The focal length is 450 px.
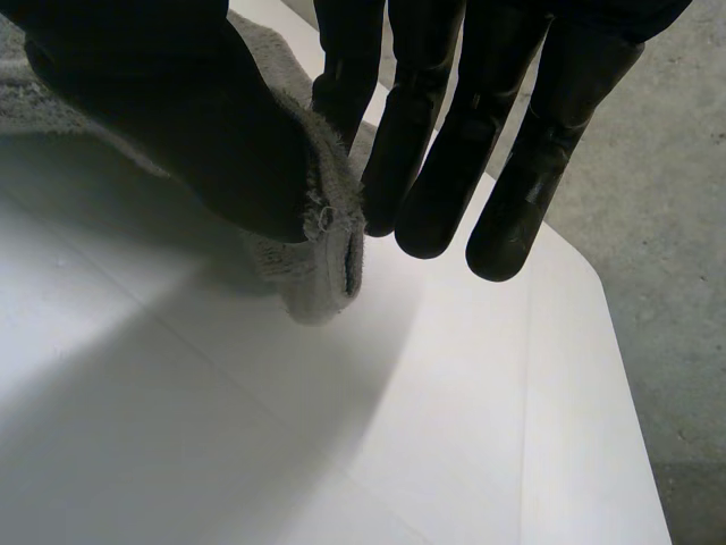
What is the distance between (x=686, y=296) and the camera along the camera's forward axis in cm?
61.8

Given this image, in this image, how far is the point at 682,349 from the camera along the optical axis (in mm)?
651

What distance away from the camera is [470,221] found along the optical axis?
441 millimetres

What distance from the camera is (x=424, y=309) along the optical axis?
0.942ft

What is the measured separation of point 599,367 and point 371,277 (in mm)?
256

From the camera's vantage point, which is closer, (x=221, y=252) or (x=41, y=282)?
(x=41, y=282)

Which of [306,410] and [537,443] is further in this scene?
[537,443]

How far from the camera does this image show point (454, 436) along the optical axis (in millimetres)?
226

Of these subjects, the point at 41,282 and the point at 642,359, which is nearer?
the point at 41,282

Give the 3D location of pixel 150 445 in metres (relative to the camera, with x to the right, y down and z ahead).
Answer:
(-0.066, 0.056, 0.141)

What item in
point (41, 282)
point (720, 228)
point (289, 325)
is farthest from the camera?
point (720, 228)

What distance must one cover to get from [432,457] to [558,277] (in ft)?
1.151

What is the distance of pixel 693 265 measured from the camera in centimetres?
59.8

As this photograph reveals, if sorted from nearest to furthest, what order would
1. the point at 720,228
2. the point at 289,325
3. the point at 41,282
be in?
the point at 41,282 < the point at 289,325 < the point at 720,228

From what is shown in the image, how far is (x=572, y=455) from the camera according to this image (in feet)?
0.920

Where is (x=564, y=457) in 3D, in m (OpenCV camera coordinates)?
(0.127, 0.116, 0.274)

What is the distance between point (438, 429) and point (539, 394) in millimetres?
117

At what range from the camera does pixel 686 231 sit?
0.584 m

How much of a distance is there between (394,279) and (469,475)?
12.2 cm

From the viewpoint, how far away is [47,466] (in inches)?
4.83

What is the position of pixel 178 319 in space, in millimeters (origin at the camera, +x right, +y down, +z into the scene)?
(-72, 20, 177)

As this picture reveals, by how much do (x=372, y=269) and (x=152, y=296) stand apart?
0.140 m

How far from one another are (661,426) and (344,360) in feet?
2.418
